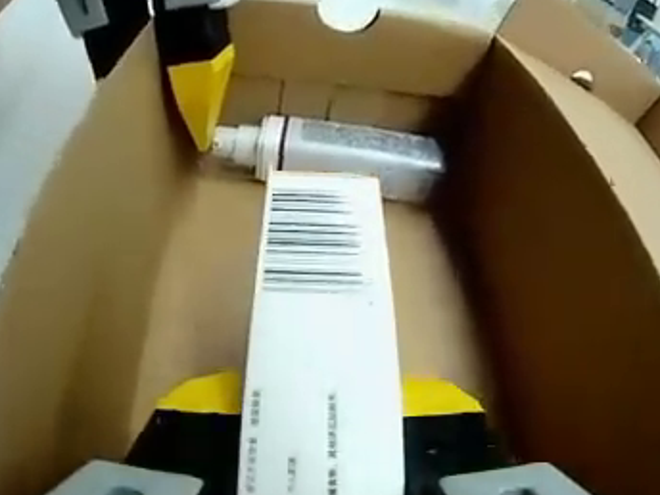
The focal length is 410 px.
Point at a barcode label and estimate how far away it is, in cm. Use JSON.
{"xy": [313, 235], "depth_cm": 8.9}
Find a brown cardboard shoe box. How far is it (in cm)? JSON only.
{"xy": [589, 277], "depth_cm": 10.8}
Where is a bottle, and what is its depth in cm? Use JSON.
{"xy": [286, 142], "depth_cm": 18.9}
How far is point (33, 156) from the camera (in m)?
0.201
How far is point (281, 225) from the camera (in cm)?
9.1
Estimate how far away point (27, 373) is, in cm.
6.4
